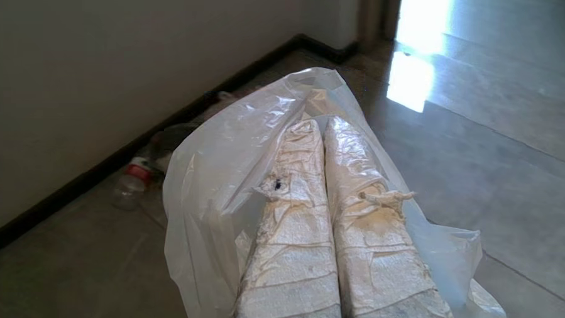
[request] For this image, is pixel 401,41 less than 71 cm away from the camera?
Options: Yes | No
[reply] No
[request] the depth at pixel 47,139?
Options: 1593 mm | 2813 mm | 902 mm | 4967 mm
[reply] 902 mm
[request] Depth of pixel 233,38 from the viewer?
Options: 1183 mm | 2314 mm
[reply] 1183 mm
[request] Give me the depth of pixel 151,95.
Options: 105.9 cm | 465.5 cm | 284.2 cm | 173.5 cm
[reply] 105.9 cm
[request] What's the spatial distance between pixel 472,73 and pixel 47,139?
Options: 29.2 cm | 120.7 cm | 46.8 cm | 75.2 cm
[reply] 120.7 cm
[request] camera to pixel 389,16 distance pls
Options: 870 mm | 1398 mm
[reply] 1398 mm
